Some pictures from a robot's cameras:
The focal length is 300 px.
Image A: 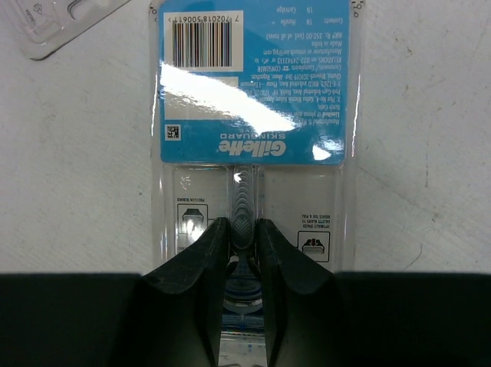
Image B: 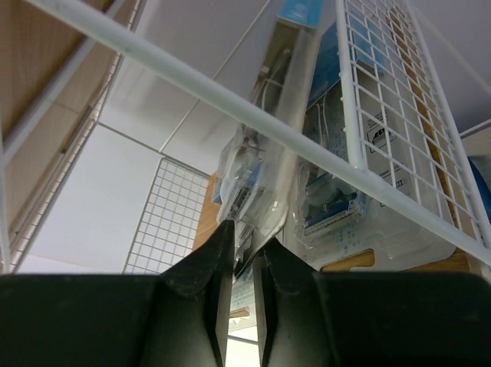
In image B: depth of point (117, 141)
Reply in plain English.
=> The estimated depth of point (117, 141) from the camera is 37.0 cm.
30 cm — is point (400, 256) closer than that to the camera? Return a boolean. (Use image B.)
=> true
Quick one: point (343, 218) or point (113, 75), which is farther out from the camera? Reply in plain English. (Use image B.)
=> Of point (113, 75) and point (343, 218), the more distant from the viewpoint is point (113, 75).
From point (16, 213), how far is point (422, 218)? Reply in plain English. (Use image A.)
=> The segment joining point (16, 213) and point (422, 218) has a length of 21.4 cm.
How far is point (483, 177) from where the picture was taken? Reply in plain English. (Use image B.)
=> The distance from the camera to point (483, 177) is 27.3 cm.
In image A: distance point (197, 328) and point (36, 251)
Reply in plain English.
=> Point (197, 328) and point (36, 251) sit about 15.3 cm from each other.
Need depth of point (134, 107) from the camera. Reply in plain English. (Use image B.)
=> Point (134, 107) appears at a camera distance of 37.1 cm.
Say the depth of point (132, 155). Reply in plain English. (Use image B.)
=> The estimated depth of point (132, 155) from the camera is 37.4 cm.
